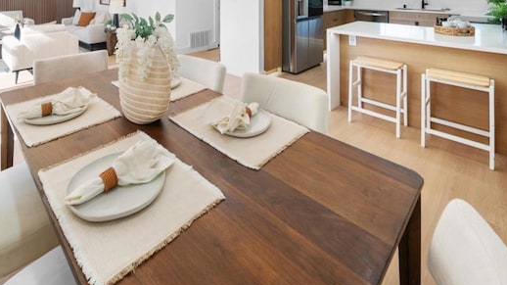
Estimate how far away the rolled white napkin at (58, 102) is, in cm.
162.3
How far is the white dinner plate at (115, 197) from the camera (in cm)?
93.8
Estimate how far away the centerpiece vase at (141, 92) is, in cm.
143.1
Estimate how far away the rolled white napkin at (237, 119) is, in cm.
136.8
